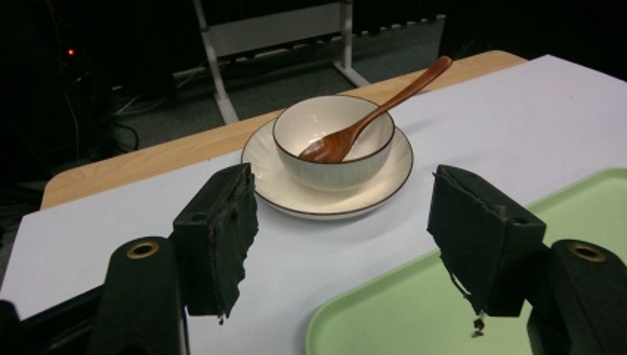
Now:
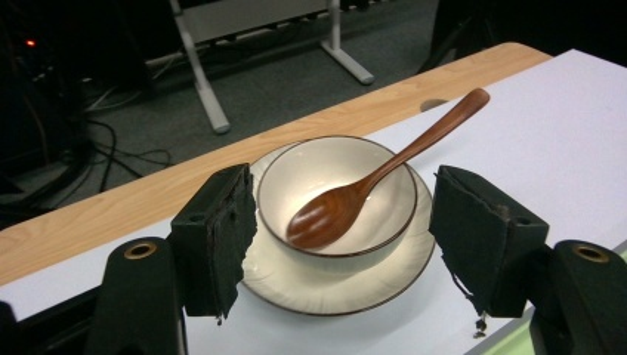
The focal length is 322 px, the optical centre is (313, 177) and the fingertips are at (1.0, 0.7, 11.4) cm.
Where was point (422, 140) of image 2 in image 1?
[401, 95]
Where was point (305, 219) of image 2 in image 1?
[311, 152]
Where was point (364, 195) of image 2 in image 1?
[355, 135]
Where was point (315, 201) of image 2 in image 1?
[318, 142]
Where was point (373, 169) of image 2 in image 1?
[362, 116]
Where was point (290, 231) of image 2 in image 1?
[301, 157]
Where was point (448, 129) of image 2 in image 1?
[422, 85]
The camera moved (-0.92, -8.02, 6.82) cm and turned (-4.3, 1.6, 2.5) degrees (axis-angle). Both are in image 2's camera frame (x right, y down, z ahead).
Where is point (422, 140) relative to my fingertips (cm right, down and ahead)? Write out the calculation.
In image 1: (401, 95)
Lens distortion: small
With the camera's turn undone = (401, 95) rotated by (4.3, -1.6, -2.5) degrees = (389, 66)
Parallax in y = 66 - 140 = -74 px
Pixels from centre = 66 - 177 = -111 px
Depth = (focal length * move down - pixels from centre * move ahead) / parallax = (322 * (-8.02) - (-111) * 6.82) / (-74) = (-2582.44 - (-757.02)) / (-74) = -1825.42 / (-74) = 24.7 cm
Right of the camera = (x - centre x) * depth / focal length = (422 - 313) * 24.7 / 322 = 8.4 cm
Down from the camera = (y - centre y) * depth / focal length = (140 - 177) * 24.7 / 322 = -2.8 cm
Offset = (right, down, depth) - fingertips = (8.4, -2.8, 24.7) - (1.0, 0.7, 11.4) = (7.4, -3.5, 13.3) cm
Between the fingers? no
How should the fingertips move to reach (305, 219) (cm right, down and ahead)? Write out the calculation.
In image 1: (311, 152)
Lens distortion: small
With the camera's turn undone = (311, 152) rotated by (4.3, -1.6, -2.5) degrees = (300, 128)
Parallax in y = 128 - 219 = -91 px
Pixels from centre = 128 - 177 = -49 px
Depth = (focal length * move down - pixels from centre * move ahead) / parallax = (322 * (-8.02) - (-49) * 6.82) / (-91) = (-2582.44 - (-334.18)) / (-91) = -2248.26 / (-91) = 24.7 cm
Right of the camera = (x - centre x) * depth / focal length = (305 - 313) * 24.7 / 322 = -0.6 cm
Down from the camera = (y - centre y) * depth / focal length = (219 - 177) * 24.7 / 322 = 3.2 cm
Offset = (right, down, depth) - fingertips = (-0.6, 3.2, 24.7) - (1.0, 0.7, 11.4) = (-1.6, 2.5, 13.3) cm
Between the fingers? no
